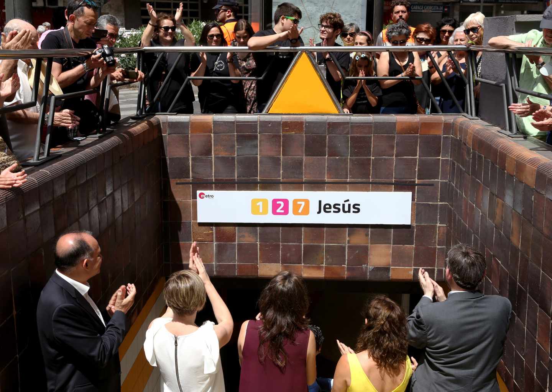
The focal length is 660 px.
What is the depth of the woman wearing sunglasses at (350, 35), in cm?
677.7
